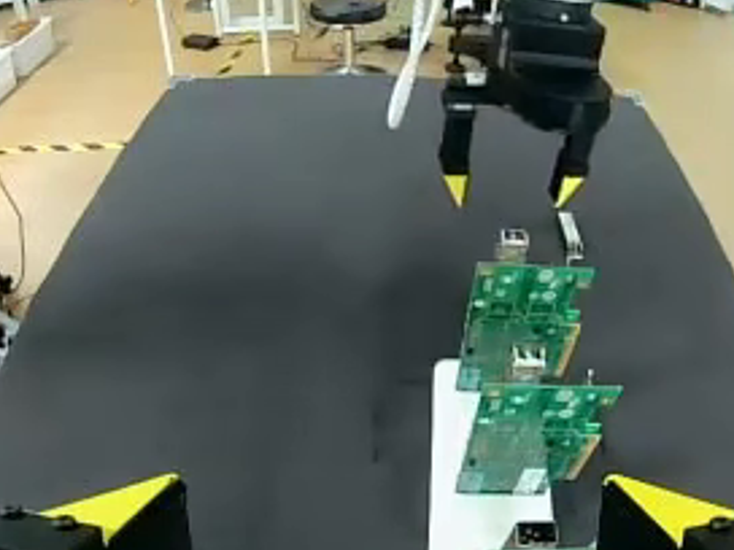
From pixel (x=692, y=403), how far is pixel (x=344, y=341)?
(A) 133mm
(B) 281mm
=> (B)
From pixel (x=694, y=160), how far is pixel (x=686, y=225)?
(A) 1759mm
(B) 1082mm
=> (A)
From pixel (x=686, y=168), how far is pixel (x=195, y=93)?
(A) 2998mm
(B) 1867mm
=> (B)
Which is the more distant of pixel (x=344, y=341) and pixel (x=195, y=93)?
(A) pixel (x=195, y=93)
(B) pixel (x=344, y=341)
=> (A)
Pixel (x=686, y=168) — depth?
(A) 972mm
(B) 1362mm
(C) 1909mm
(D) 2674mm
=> (C)
